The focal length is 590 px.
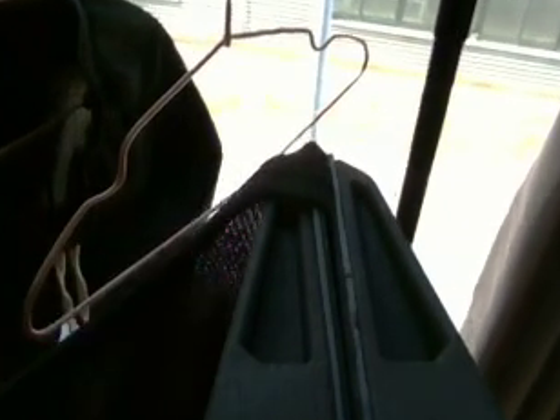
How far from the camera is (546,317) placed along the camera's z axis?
3.010 feet

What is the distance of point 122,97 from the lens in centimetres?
57.7

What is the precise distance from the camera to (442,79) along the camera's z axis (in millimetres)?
402

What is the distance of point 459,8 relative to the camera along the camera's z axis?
371mm

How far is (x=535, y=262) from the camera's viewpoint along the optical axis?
2.831 ft
